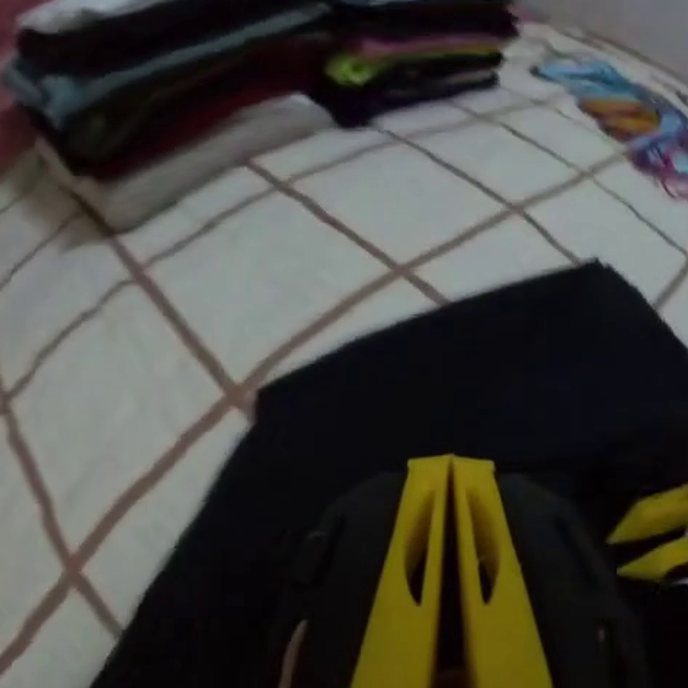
the surface at (394, 341) camera depth: 0.400 meters
the surface at (143, 373)-to-surface at (601, 218) depth gap: 0.145 meters
viewer distance to the surface at (566, 360): 0.385 meters
range to the surface at (613, 326): 0.411 meters
measured depth of the surface at (136, 445): 0.385 meters
the surface at (85, 400) depth value: 0.424 meters
